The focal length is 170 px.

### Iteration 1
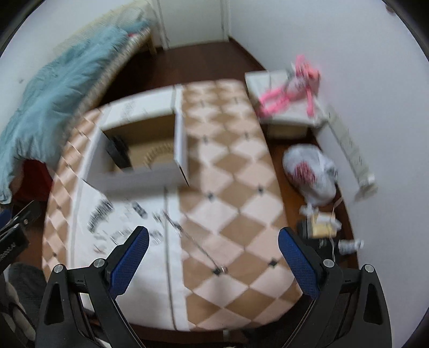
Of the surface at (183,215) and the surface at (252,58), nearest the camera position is the surface at (183,215).
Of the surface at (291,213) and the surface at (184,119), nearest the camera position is the surface at (184,119).
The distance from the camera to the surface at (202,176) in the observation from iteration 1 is 11.4 inches.

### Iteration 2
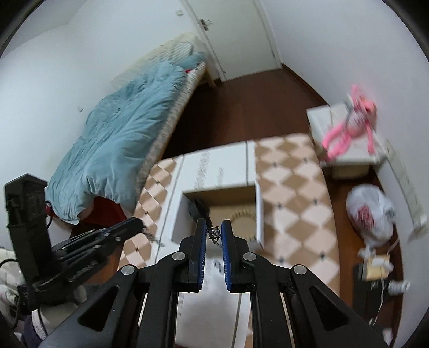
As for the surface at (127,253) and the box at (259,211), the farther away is the surface at (127,253).
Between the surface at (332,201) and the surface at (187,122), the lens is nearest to the surface at (332,201).
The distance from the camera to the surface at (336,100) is 31.7 inches.
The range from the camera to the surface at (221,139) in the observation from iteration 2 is 51.4 inches.
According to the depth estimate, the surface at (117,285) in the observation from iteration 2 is 2.0 inches from the camera.
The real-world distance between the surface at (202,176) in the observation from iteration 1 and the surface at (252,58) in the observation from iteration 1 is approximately 65.1 inches.
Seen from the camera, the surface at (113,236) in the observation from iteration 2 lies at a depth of 5.7 inches.
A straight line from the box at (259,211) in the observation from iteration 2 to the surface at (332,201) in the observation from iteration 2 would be 25.6 inches long.
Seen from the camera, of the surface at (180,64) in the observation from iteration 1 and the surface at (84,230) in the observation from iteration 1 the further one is the surface at (180,64) in the observation from iteration 1.
